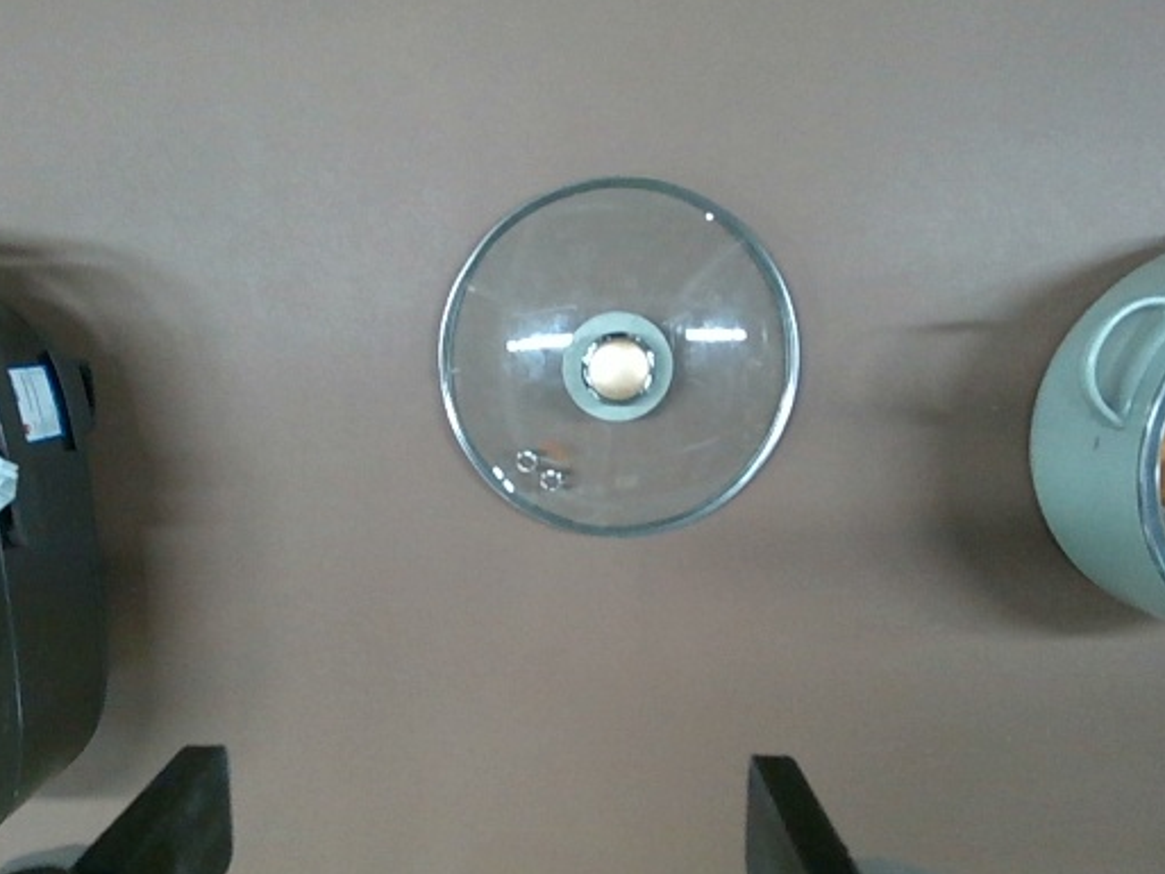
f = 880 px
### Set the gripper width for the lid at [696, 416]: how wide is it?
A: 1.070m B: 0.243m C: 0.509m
B

